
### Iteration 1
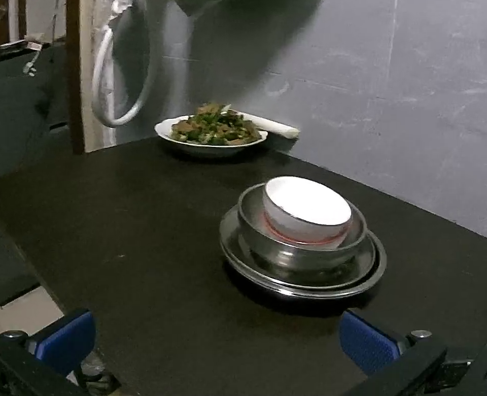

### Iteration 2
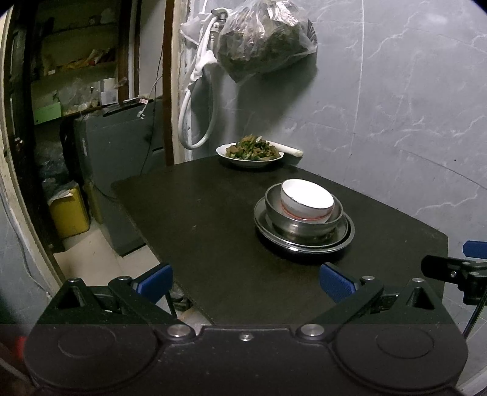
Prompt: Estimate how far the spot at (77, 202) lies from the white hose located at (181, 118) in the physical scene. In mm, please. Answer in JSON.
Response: {"estimate_mm": 1253}

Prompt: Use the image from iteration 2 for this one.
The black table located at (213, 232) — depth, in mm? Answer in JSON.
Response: {"estimate_mm": 372}

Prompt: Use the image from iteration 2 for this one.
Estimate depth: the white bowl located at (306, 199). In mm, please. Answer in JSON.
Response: {"estimate_mm": 326}

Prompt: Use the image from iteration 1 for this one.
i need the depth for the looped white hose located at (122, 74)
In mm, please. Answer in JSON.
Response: {"estimate_mm": 871}

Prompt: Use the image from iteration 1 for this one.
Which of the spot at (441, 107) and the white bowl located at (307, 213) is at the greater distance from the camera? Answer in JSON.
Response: {"estimate": "spot at (441, 107)"}

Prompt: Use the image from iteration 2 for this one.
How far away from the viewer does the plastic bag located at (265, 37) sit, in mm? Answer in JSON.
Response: {"estimate_mm": 434}

